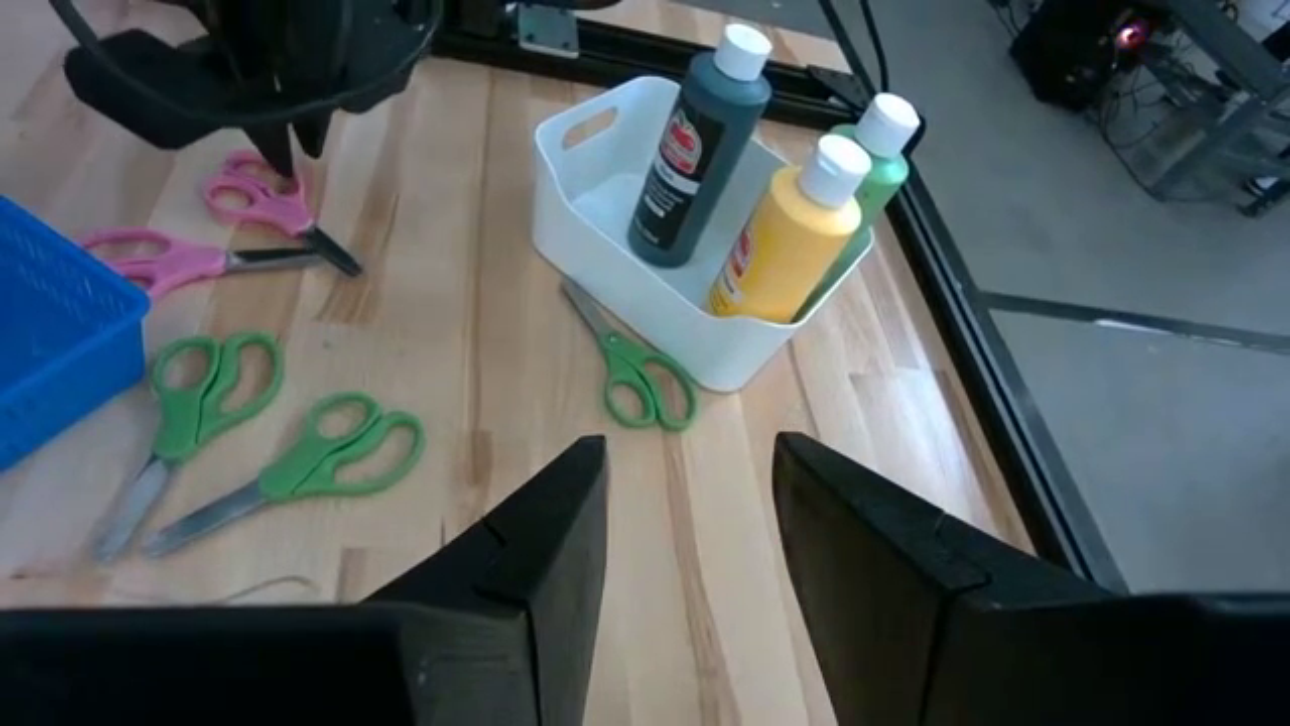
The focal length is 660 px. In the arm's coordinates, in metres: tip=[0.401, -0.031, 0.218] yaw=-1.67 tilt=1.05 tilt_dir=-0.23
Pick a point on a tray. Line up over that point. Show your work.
Tray: pixel (650, 305)
Spot straight below the gripper: below the picture
Error right in the picture ≈ 0.038 m
Error up in the picture ≈ 0.221 m
Picture right, in the arm's axes = (cos(yaw), sin(yaw)) = (cos(-1.67), sin(-1.67)) = (-0.099, -0.995)
Picture up, in the arm's axes = (-sin(yaw), cos(yaw)) = (0.995, -0.099)
Move = error right * picture right + error up * picture up = 0.038 * (-0.099, -0.995) + 0.221 * (0.995, -0.099) = (0.216, -0.060) m
Goal = tip + move = (0.401, -0.031) + (0.216, -0.060) = (0.617, -0.091) m
Distance to move = sqrt(0.216^2 + (-0.060)^2) = 0.224 m
Lined up to begin with (within 0.02 m)? 0.224 >= 0.02, so no
